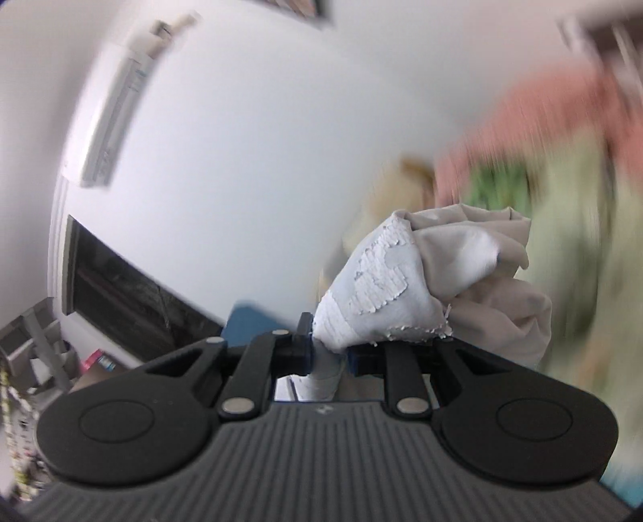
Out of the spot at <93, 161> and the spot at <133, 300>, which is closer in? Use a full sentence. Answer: In this photo, of the spot at <93, 161> and the spot at <133, 300>, the one closer to the camera is the spot at <93, 161>.
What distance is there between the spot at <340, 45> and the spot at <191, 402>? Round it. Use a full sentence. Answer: The distance of the spot at <340, 45> from the spot at <191, 402> is about 141 centimetres.
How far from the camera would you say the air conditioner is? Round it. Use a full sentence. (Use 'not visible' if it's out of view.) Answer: The range from the camera to the air conditioner is 124 centimetres.
